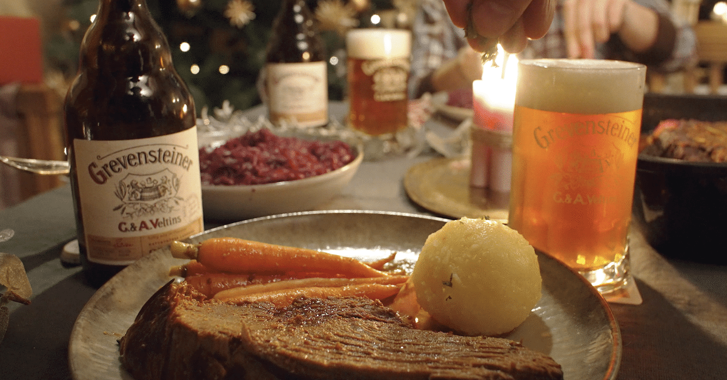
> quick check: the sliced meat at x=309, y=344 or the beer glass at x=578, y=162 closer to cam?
sliced meat
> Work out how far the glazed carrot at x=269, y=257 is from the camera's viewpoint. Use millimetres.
408
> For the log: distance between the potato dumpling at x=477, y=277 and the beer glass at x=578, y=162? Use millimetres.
104
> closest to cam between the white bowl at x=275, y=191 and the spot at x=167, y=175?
spot at x=167, y=175
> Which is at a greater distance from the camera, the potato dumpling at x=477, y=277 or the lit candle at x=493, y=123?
lit candle
